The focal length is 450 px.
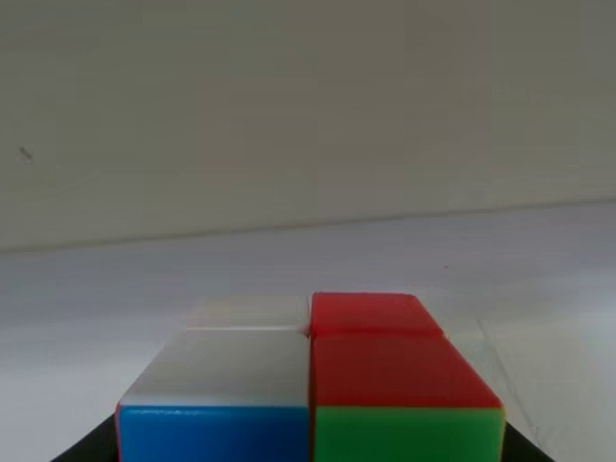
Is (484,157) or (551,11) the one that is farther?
(484,157)

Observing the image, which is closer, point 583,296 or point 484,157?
point 583,296

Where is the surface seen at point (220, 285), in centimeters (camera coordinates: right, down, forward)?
(-3.6, 2.2, 18.3)

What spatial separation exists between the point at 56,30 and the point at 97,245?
0.089 m

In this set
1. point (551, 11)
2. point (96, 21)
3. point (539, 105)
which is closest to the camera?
point (96, 21)

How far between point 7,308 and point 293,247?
11.6 centimetres

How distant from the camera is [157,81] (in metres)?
0.160

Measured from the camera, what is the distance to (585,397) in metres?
0.140

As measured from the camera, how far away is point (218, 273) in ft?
0.615

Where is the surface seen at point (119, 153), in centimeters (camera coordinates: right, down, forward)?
(-7.3, -3.0, 17.3)

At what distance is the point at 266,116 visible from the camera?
0.574ft

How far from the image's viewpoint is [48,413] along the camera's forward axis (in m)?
0.138

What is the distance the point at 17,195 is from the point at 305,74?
0.122 metres

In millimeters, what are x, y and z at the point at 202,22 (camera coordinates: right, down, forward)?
(-35, -70, 152)

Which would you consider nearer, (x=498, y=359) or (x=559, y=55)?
(x=498, y=359)

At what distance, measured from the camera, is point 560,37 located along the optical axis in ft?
0.586

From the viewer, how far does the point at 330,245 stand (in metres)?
0.201

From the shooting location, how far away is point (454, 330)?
163mm

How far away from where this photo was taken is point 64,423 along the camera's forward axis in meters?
0.135

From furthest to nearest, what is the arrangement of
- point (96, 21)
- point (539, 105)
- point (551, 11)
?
point (539, 105) > point (551, 11) > point (96, 21)

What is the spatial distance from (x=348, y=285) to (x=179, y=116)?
93mm

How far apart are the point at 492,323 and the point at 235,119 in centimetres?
12.5

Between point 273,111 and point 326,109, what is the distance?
0.83 inches
